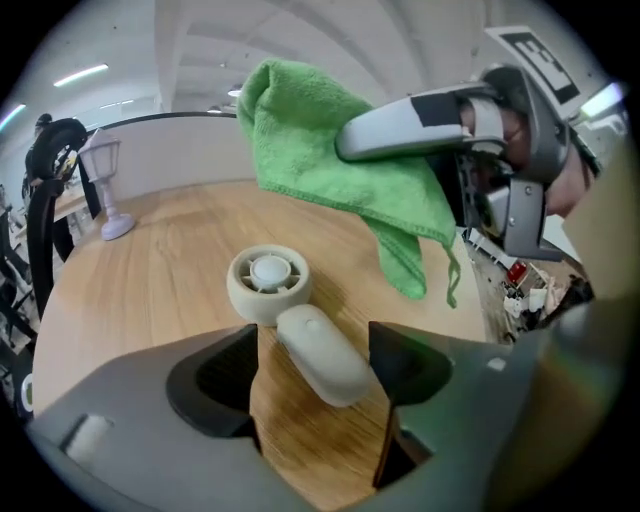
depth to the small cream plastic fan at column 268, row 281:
4.5 in
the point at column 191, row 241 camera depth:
7.7 in
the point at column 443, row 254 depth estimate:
12.7 in
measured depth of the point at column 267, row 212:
12.6 in
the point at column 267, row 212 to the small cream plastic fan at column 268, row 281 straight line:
9.6 in
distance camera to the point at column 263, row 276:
4.6 in
